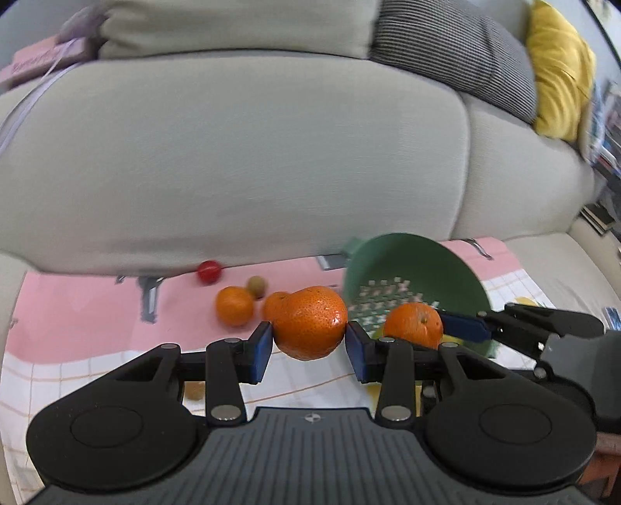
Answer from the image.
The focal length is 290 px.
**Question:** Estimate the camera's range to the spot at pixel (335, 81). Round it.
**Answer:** Approximately 13in.

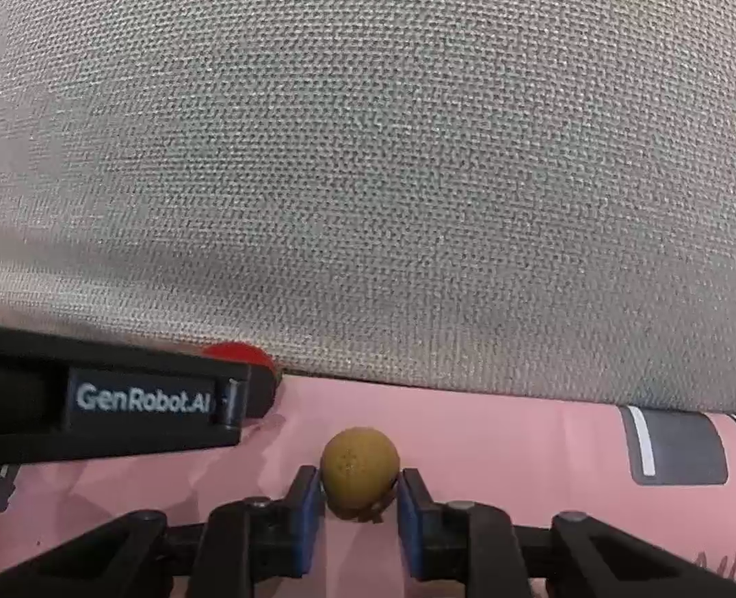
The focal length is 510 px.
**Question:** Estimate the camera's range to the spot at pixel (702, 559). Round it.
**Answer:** Approximately 5in.

